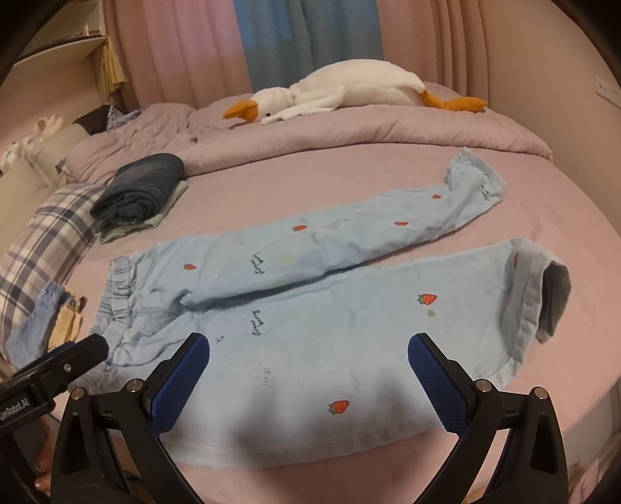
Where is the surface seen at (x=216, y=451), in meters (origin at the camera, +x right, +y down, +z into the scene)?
(-0.081, 0.163, 0.151)

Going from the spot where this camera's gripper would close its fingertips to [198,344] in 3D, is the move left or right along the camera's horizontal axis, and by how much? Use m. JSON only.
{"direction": "left", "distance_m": 0.051}

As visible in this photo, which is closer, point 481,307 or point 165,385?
point 165,385

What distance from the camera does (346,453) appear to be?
0.14 meters

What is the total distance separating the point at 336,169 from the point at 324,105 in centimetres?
31.1

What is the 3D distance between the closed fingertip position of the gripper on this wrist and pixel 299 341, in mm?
103

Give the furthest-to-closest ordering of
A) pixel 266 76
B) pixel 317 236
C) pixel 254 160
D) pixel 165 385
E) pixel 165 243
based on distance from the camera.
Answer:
pixel 266 76 → pixel 254 160 → pixel 165 243 → pixel 317 236 → pixel 165 385

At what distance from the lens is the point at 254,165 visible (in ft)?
1.84

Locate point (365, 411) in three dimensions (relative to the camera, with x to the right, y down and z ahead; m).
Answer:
(0.046, 0.120, 0.168)

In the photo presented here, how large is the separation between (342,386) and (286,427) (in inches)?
2.37

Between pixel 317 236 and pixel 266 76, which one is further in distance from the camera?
pixel 266 76

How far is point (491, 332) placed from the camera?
0.19 meters

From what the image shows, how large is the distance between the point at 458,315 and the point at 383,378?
0.342 feet

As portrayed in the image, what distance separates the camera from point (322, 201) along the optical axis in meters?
0.39

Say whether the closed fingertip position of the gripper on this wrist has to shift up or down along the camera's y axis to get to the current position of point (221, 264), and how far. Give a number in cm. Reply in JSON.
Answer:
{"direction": "up", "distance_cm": 3.7}

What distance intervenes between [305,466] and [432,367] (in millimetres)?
142

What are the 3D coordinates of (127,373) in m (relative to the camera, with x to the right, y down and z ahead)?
(-0.222, 0.132, 0.207)

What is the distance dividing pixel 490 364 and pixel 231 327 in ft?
0.89

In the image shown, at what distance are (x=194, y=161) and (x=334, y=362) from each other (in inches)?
24.16

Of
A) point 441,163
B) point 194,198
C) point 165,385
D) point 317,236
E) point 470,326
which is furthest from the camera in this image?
point 194,198

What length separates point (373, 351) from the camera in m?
0.20

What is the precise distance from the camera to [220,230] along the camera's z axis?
0.38 metres

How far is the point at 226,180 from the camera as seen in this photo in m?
0.53

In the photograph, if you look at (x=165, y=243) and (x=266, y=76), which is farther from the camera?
(x=266, y=76)

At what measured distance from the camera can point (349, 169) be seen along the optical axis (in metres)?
0.46

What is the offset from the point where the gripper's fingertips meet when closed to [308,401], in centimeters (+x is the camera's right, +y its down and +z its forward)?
(-0.1, 8.0, 5.2)

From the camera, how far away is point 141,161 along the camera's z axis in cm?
47.4
